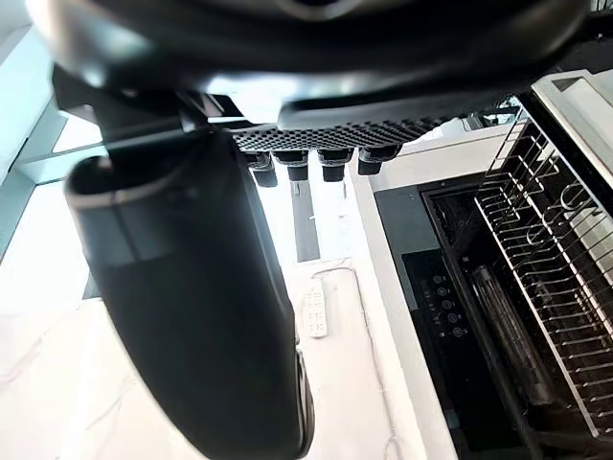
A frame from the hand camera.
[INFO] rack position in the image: (541,288)
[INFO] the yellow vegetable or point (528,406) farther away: Not in view.
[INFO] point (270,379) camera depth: 6.2 cm.
